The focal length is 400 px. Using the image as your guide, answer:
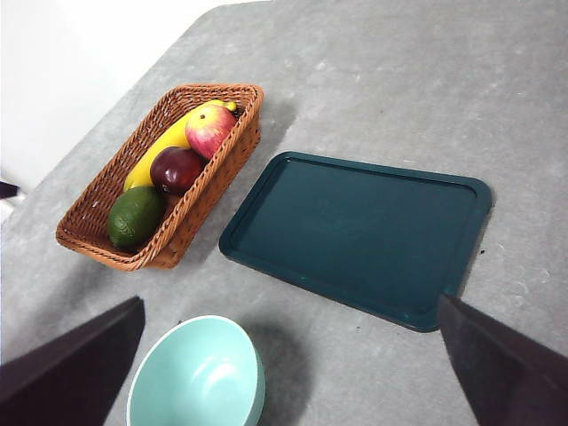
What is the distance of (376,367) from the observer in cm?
33.3

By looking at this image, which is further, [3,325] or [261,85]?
[261,85]

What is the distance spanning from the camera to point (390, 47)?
593mm

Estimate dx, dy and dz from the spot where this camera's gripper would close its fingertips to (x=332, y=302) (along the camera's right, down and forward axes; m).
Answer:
(0.039, 0.057, 0.260)

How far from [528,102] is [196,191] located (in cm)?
38.0

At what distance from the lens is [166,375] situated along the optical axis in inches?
14.57

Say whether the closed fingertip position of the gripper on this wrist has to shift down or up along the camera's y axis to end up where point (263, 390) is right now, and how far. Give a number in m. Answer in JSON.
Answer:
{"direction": "down", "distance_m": 0.117}

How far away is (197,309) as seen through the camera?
440 millimetres

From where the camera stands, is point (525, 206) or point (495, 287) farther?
point (525, 206)

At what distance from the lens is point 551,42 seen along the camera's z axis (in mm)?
476

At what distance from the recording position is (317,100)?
0.584 m

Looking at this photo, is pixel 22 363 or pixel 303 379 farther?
pixel 303 379

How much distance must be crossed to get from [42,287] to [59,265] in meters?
0.036

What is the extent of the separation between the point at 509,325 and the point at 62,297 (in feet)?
1.725

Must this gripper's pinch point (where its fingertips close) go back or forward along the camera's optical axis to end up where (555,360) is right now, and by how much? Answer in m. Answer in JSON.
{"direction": "back", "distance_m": 0.041}

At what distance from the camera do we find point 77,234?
53.3 centimetres

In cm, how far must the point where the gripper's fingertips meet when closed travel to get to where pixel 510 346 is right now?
5.9

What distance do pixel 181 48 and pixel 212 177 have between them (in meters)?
0.516

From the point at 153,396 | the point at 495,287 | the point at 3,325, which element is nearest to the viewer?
the point at 495,287

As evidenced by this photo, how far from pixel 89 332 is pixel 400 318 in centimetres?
29.0

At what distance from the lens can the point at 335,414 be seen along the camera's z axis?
12.75 inches

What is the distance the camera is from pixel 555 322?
0.303m

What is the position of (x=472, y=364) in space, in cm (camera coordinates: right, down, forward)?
(4.6, 3.9, 10.2)

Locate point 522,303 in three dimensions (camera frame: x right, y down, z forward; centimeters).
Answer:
(18.4, 7.3, 32.0)

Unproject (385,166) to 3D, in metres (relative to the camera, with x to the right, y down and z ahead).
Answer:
(0.106, -0.051, 0.448)

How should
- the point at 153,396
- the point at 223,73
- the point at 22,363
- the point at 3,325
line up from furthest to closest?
1. the point at 223,73
2. the point at 3,325
3. the point at 153,396
4. the point at 22,363

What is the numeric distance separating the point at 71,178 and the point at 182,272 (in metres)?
0.380
